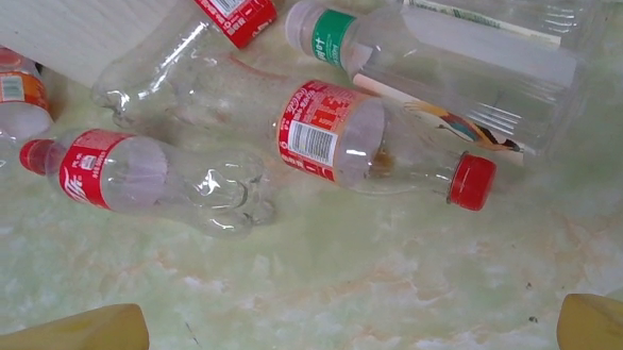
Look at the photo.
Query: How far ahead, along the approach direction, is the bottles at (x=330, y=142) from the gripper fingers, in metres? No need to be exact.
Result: roughly 0.16 metres
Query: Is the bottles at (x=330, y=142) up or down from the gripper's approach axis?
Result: down
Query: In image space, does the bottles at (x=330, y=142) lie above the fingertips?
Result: yes
